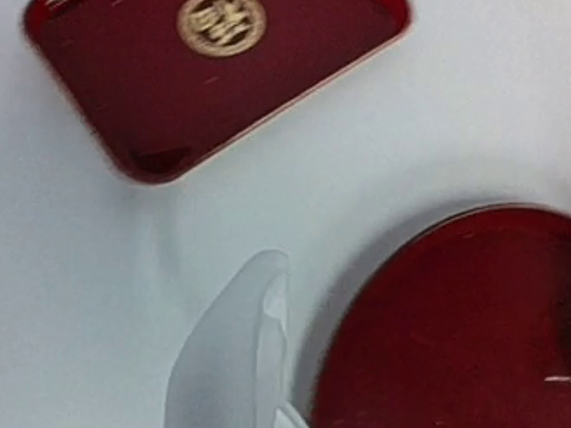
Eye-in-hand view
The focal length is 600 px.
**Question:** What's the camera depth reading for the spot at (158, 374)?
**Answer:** 13.3 inches

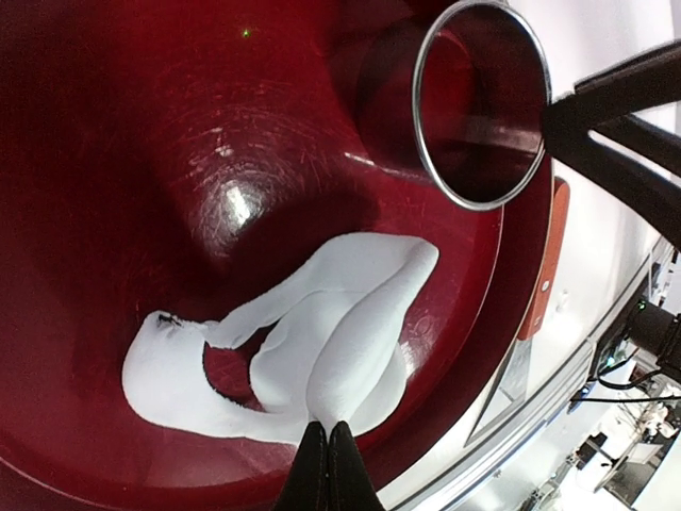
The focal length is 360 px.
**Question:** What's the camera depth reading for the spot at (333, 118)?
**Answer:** 4.6 inches

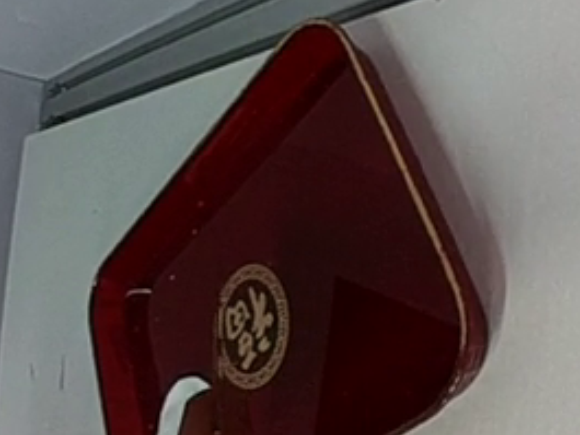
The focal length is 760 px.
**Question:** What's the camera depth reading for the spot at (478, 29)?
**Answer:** 10.1 inches

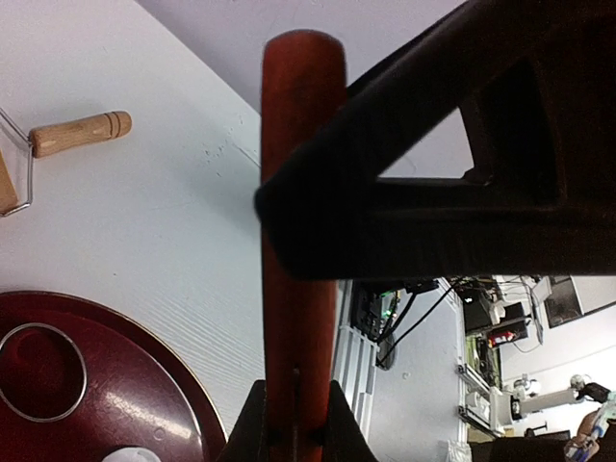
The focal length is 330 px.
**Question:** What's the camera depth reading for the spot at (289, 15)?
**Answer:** 16.9 inches

